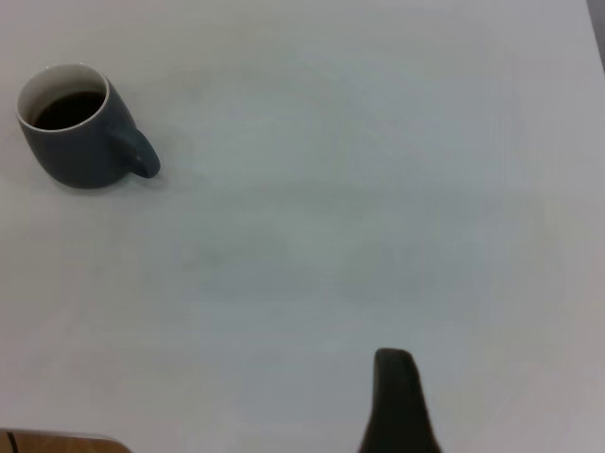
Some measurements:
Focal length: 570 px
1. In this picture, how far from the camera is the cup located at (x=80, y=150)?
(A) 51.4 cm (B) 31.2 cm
(A)
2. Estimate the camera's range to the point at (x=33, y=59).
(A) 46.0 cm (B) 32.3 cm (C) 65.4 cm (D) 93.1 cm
(C)
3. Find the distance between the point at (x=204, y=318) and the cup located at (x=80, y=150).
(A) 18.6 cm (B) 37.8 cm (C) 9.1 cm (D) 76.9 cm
(A)
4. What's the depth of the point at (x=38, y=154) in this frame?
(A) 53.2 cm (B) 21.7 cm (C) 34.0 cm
(A)
